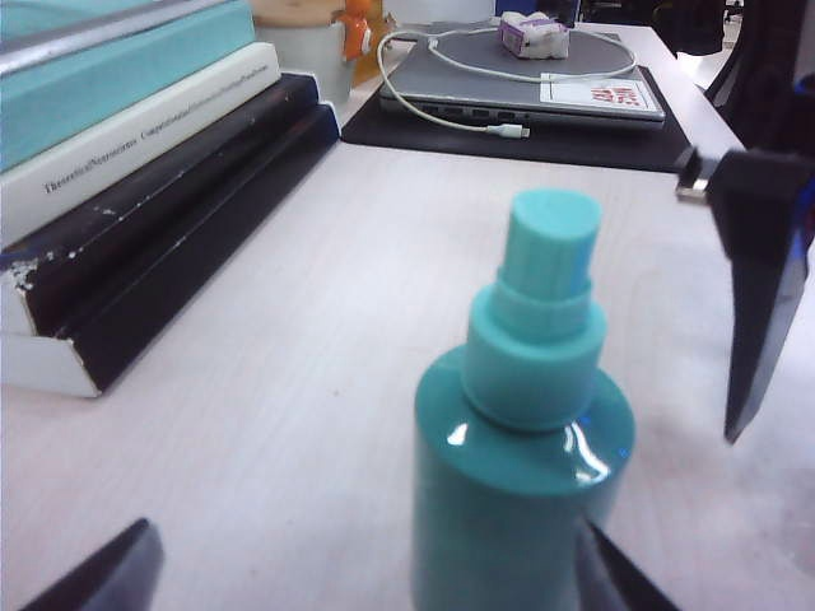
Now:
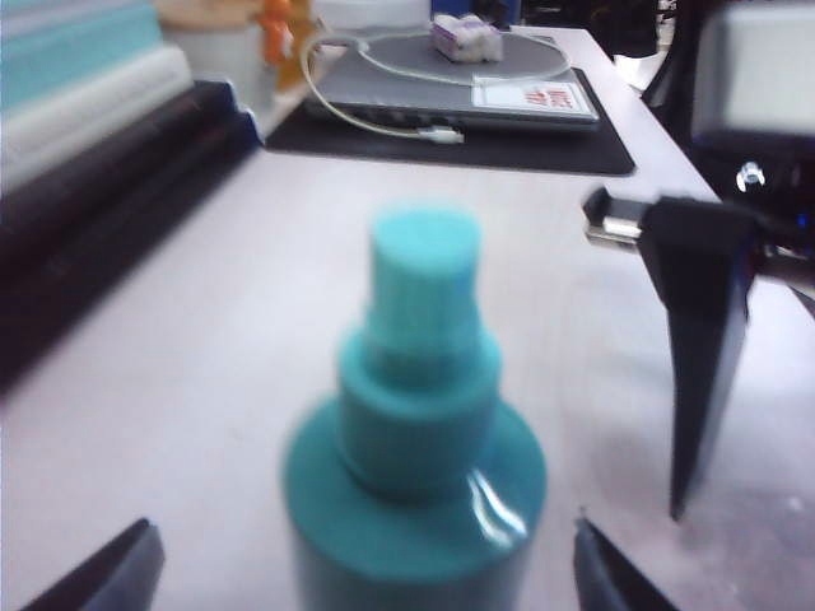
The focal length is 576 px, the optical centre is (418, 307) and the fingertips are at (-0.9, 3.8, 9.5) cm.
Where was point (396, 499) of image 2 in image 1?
[515, 432]
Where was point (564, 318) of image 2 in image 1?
[630, 306]
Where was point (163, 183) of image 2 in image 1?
[259, 169]
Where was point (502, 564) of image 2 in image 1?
[594, 494]
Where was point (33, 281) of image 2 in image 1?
[157, 251]
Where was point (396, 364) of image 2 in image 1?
[525, 315]
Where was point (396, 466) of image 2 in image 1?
[516, 399]
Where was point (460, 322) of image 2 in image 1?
[578, 283]
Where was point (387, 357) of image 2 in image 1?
[517, 308]
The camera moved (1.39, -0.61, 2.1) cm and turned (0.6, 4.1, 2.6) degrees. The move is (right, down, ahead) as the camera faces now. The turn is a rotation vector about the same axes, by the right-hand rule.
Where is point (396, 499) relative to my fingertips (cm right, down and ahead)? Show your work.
Same point in image 1: (515, 432)
Lens distortion: small
Without the rotation = (515, 432) rotated by (-0.6, -4.1, -2.6) degrees = (479, 434)
Parallax in x = 479 - 396 = 83 px
Pixels from centre = 479 - 418 = 61 px
Depth = (focal length * move right - pixels from centre * move ahead) / parallax = (576 * 1.39 - 61 * 2.1) / 83 = (800.64 - 128.1) / 83 = 672.54 / 83 = 8.1 cm
Right of the camera = (x - centre x) * depth / focal length = (396 - 418) * 8.1 / 576 = -0.3 cm
Down from the camera = (y - centre y) * depth / focal length = (499 - 307) * 8.1 / 576 = 2.7 cm
Offset = (right, down, depth) - fingertips = (-0.3, 2.7, 8.1) - (-0.9, 3.8, 9.5) = (0.6, -1.1, -1.4) cm
Is that point where the fingertips would close? maybe
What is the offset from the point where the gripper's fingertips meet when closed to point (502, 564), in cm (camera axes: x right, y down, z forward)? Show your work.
Same point in image 1: (594, 494)
Lens distortion: small
Without the rotation = (594, 494) rotated by (-0.6, -4.1, -2.6) degrees = (559, 490)
Parallax in y = 490 - 564 = -74 px
Pixels from centre = 490 - 307 = 183 px
Depth = (focal length * move down - pixels from centre * move ahead) / parallax = (576 * (-0.61) - 183 * 2.1) / (-74) = (-351.36 - 384.3) / (-74) = -735.66 / (-74) = 9.9 cm
Right of the camera = (x - centre x) * depth / focal length = (502 - 418) * 9.9 / 576 = 1.4 cm
Down from the camera = (y - centre y) * depth / focal length = (564 - 307) * 9.9 / 576 = 4.4 cm
Offset = (right, down, depth) - fingertips = (1.4, 4.4, 9.9) - (-0.9, 3.8, 9.5) = (2.3, 0.6, 0.4) cm
Is that point where the fingertips would close? maybe
